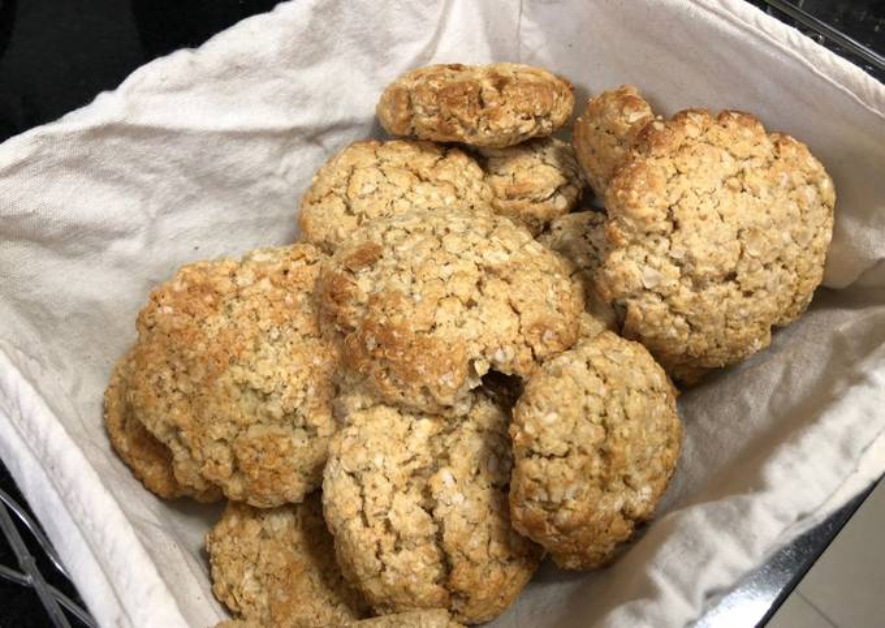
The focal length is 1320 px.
Looking at the picture, what's the actual width of the golden brown cookie at [713, 239]? -> 7.7 centimetres
The golden brown cookie at [713, 239] is how far from the camera? -> 37.6 centimetres
